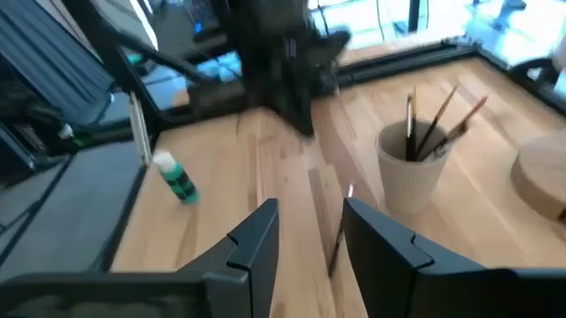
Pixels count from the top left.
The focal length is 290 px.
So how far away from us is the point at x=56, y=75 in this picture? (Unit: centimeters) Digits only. 233
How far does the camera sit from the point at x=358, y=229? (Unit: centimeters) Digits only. 9
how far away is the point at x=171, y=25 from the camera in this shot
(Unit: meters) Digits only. 1.03
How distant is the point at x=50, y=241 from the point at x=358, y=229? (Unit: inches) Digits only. 83
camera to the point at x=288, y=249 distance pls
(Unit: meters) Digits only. 0.38
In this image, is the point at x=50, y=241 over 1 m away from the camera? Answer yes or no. Yes
